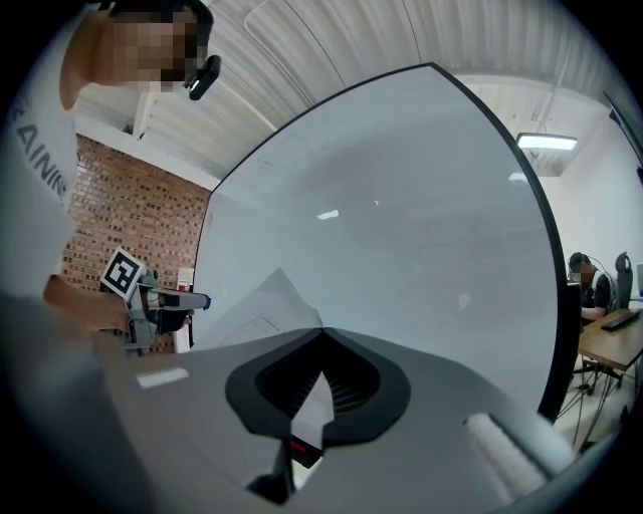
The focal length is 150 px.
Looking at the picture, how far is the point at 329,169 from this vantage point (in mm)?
275

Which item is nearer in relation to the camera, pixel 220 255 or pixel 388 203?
pixel 388 203

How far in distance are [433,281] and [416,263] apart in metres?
0.03

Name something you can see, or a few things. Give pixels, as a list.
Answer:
- paper (256, 312)

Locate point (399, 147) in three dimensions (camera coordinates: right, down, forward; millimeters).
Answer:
(126, -179, 202)

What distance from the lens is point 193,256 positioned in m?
1.65

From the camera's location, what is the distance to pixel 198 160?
1.58 meters

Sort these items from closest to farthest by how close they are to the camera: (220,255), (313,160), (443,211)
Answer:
(443,211) → (313,160) → (220,255)

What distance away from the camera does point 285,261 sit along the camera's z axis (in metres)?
0.29

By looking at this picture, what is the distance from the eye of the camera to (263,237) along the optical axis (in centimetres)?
34.8

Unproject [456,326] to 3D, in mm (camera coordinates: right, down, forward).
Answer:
(150, 80, 128)

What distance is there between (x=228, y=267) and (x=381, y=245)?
446 mm

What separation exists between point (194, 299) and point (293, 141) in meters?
0.47

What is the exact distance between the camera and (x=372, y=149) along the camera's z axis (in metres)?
0.23

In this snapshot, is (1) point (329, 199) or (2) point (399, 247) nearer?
(2) point (399, 247)

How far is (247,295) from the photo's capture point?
0.34m

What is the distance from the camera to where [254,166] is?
1.594 feet

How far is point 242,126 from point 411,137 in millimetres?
2064
